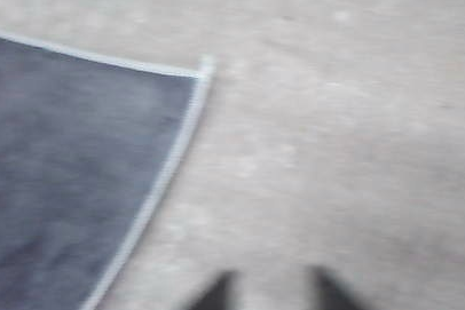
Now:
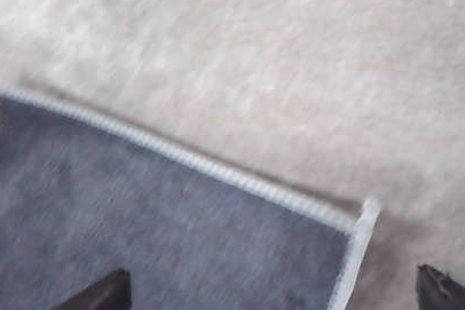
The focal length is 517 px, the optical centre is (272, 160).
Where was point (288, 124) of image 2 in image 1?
[155, 37]
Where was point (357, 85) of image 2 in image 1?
[194, 16]
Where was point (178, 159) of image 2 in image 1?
[83, 59]
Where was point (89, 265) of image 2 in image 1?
[22, 123]
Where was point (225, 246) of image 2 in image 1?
[121, 99]
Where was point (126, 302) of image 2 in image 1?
on the gripper
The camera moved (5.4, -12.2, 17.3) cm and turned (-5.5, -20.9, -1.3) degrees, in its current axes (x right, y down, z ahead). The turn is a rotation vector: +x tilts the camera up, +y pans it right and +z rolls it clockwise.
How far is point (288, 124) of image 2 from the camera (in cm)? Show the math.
In image 1: (155, 37)
Lens distortion: small
With the camera's turn undone = (155, 37) rotated by (5.5, 20.9, 1.3) degrees = (349, -16)
Shift in y = -16 - 124 = -140 px
Pixels from centre = -16 - 160 = -176 px
Depth = (focal length * move down - pixels from centre * move ahead) / shift = (517 * (-12.2) - (-176) * 17.3) / (-140) = (-6307.4 - (-3044.8)) / (-140) = -3262.6 / (-140) = 23.3 cm
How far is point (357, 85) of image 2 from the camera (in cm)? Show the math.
In image 1: (194, 16)
Lens distortion: small
With the camera's turn undone = (194, 16) rotated by (5.5, 20.9, 1.3) degrees = (390, -42)
Shift in y = -42 - 85 = -127 px
Pixels from centre = -42 - 160 = -202 px
Depth = (focal length * move down - pixels from centre * move ahead) / shift = (517 * (-12.2) - (-202) * 17.3) / (-127) = (-6307.4 - (-3494.6)) / (-127) = -2812.8 / (-127) = 22.1 cm
